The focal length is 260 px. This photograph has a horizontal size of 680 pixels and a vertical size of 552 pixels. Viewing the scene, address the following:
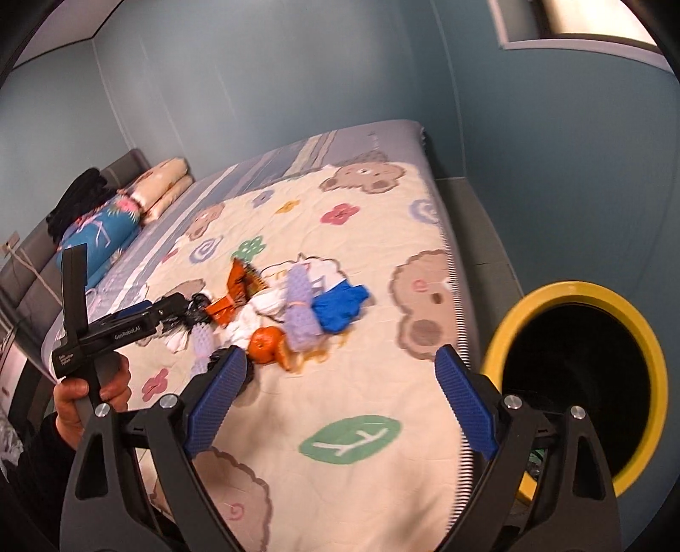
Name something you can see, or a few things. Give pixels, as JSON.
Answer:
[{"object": "yellow-rimmed bin", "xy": [570, 293]}]

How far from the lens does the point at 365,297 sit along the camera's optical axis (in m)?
0.349

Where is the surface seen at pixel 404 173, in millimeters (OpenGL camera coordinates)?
(162, 264, -624)

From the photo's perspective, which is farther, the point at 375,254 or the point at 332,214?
the point at 332,214

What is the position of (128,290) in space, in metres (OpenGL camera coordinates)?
(-0.850, -0.058, -0.783)

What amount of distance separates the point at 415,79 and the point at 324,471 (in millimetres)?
1750

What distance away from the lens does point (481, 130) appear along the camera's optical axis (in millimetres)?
986

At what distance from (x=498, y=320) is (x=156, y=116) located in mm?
2682

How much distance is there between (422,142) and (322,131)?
0.718 meters

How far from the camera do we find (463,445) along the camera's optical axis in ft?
0.609

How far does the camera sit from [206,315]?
1.371 ft

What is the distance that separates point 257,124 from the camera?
1.535 m

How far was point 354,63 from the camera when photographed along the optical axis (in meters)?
1.179

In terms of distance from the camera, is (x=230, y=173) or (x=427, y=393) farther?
(x=230, y=173)

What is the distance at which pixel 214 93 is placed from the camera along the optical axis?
4.461 ft

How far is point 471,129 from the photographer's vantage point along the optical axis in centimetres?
113.9

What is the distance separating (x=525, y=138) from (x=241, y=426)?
0.993 meters

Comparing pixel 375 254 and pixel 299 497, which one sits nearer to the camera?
pixel 299 497
